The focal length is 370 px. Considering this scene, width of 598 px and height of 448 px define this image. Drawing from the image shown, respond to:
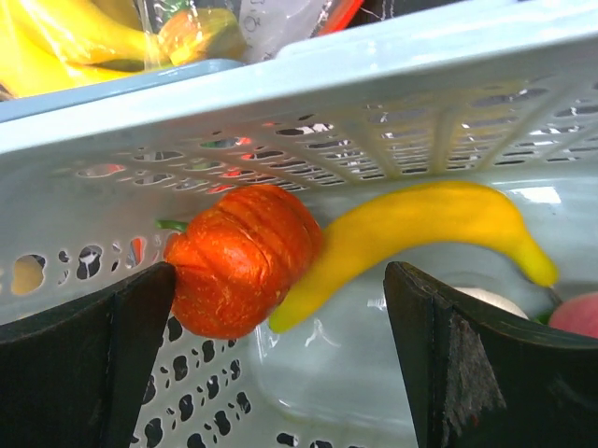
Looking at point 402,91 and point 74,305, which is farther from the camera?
point 74,305

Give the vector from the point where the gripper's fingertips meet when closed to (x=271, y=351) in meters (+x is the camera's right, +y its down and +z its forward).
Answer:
(-0.012, 0.070, 0.107)

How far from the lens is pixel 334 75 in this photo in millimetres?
65

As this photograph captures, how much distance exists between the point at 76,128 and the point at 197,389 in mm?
170

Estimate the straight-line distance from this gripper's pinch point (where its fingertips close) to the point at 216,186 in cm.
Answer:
5.6

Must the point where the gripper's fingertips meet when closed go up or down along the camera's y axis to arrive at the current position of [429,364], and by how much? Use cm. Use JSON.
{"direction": "down", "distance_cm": 2.2}

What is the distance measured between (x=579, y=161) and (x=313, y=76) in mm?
168

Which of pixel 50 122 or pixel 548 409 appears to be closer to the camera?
pixel 548 409

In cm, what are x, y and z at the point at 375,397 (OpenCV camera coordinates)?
(4.8, 10.9, 23.4)

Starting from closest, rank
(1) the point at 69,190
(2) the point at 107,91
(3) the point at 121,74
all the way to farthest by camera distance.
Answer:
(2) the point at 107,91, (1) the point at 69,190, (3) the point at 121,74

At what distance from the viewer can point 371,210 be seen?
191mm

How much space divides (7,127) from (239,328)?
0.325ft

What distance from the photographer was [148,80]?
3.16 inches

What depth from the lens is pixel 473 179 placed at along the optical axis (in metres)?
0.20

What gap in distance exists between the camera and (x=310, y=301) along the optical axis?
0.21 metres

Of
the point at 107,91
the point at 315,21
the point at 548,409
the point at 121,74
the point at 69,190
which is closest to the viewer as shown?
the point at 548,409

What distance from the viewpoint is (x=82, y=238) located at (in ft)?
0.46

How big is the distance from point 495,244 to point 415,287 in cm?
9.4

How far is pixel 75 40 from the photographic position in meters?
0.18

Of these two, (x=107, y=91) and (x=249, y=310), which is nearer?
(x=107, y=91)

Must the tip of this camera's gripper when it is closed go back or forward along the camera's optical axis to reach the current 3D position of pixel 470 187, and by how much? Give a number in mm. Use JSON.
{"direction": "forward", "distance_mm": 29}

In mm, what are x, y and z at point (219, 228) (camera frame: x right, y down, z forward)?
(-32, 0, 144)

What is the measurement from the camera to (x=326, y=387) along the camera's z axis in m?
0.25

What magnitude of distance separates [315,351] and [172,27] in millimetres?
209

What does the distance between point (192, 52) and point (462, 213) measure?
16.0cm

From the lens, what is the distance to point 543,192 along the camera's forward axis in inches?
7.46

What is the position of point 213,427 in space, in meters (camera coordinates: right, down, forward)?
(-0.050, 0.116, 0.212)
